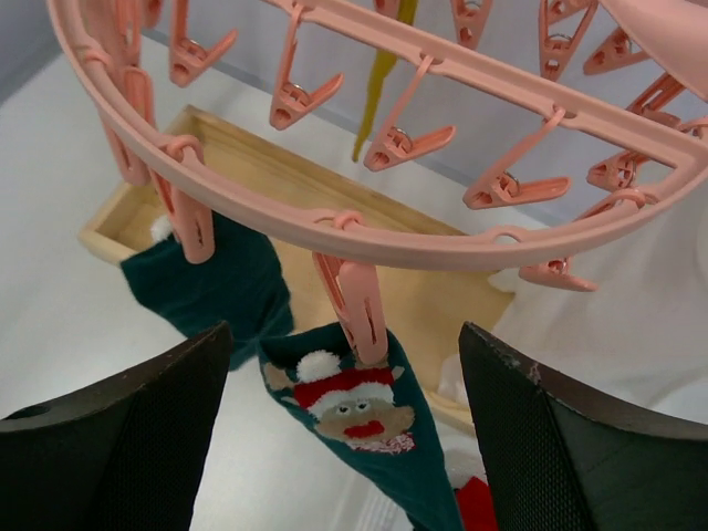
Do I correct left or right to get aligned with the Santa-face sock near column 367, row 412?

right

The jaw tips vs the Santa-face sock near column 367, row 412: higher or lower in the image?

higher

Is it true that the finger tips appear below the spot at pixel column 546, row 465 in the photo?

no

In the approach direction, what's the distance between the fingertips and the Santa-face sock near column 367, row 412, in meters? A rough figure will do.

approximately 0.01 meters

